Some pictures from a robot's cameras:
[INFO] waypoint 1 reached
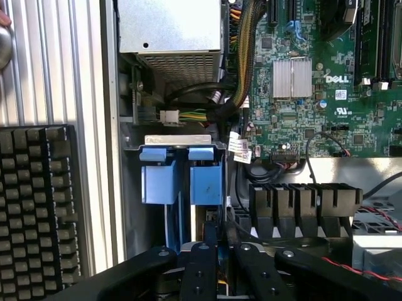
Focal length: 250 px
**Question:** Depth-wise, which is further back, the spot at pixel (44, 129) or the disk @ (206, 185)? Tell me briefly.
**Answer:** The spot at pixel (44, 129), by depth.

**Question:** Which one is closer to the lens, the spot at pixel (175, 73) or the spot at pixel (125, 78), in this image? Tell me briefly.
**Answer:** The spot at pixel (125, 78) is nearer.

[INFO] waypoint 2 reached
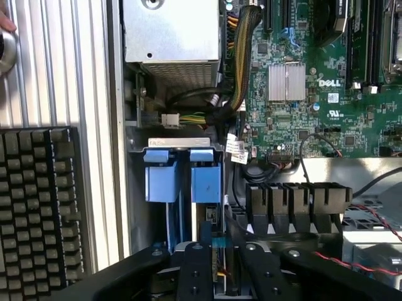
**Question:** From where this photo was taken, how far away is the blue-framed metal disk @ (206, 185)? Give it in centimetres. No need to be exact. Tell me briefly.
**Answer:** 18cm.

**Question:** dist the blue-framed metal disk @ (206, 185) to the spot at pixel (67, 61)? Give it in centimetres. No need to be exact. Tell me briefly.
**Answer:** Somewhere around 28cm.

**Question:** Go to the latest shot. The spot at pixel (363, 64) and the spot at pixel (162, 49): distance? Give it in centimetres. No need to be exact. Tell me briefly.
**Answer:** About 24cm.

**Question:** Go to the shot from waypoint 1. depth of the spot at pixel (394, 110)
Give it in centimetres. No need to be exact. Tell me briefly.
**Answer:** It's 29cm away.

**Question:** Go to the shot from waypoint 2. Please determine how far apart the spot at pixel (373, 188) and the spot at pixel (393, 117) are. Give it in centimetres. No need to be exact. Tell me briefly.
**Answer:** Around 9cm, point to point.

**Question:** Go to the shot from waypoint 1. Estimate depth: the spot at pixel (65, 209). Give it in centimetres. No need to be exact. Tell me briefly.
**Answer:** Roughly 31cm.

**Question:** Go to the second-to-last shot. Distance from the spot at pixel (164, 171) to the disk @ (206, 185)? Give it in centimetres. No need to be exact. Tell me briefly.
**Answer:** My estimate is 3cm.

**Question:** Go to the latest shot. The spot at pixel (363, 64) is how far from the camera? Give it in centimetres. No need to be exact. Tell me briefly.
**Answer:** Somewhere near 28cm.

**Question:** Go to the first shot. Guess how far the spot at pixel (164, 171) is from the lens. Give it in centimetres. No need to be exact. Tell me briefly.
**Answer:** Looks like 17cm.

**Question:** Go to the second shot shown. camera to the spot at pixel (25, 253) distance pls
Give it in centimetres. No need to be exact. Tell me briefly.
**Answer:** The spot at pixel (25, 253) sits about 33cm away.

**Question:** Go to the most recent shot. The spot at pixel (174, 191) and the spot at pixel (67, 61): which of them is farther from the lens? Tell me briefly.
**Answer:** It's the spot at pixel (67, 61).

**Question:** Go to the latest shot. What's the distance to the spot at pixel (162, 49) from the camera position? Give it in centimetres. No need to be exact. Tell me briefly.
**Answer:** Around 16cm.

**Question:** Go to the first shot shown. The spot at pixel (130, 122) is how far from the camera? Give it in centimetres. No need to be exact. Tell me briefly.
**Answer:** 18cm from the camera.

